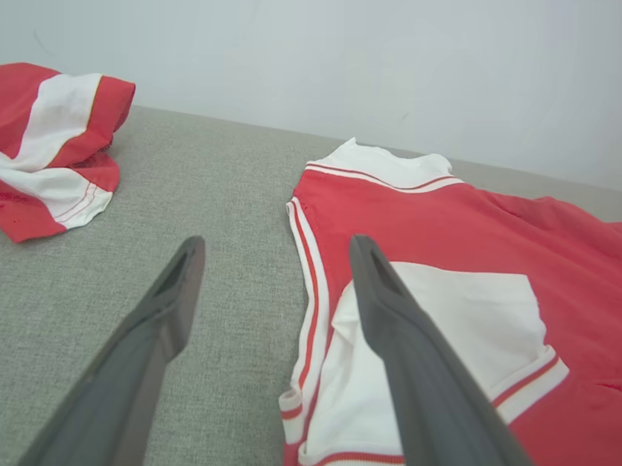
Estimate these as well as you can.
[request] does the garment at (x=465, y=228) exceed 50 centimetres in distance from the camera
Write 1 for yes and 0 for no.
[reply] 0
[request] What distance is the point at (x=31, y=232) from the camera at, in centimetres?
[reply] Around 20.1 centimetres.
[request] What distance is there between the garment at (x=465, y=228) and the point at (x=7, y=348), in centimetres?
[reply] Around 31.3 centimetres.
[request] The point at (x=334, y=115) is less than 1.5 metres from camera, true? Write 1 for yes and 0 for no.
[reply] 1
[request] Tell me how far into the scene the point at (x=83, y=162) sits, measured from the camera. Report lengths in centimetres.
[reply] Around 26.2 centimetres.
